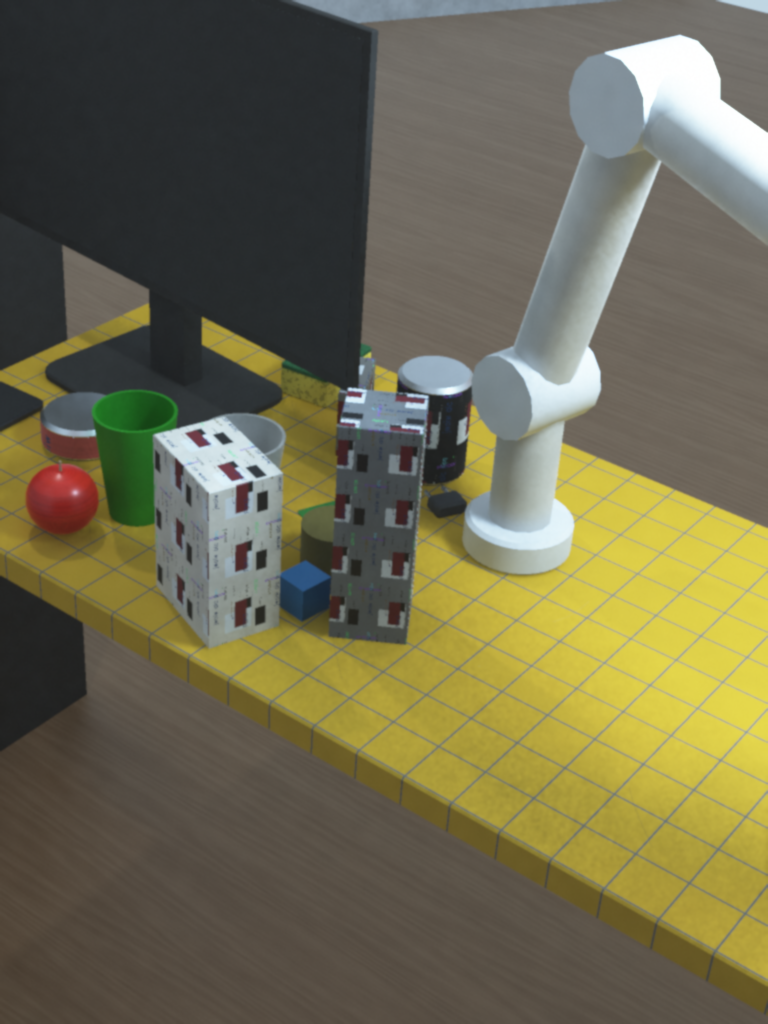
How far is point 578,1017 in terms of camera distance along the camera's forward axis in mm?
2038

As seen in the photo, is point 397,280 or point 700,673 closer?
point 700,673

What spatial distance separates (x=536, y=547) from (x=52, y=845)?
1041 mm

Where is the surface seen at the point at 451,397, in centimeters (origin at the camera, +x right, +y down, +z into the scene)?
(6.4, -10.9, 156.2)

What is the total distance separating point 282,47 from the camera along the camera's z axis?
56.21 inches

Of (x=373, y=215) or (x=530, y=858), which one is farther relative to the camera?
(x=373, y=215)

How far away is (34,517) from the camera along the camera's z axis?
1487 mm

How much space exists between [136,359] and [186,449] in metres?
0.457

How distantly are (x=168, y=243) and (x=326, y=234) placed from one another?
234mm

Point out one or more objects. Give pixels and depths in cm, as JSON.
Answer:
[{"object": "can", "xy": [442, 413], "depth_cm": 156.9}, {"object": "box", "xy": [218, 530], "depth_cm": 132.2}]

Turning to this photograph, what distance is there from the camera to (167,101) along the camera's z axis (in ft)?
5.126

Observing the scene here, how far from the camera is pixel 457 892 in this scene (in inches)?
86.64

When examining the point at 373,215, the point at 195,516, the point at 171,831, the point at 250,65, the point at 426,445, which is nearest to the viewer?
the point at 195,516

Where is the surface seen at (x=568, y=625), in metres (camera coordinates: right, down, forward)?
(0.162, 0.100, 1.440)

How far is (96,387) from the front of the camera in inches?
67.83

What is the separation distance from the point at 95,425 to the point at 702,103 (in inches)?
24.25

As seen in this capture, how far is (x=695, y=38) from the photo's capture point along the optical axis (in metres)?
5.461

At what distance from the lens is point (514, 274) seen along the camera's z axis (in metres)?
3.838
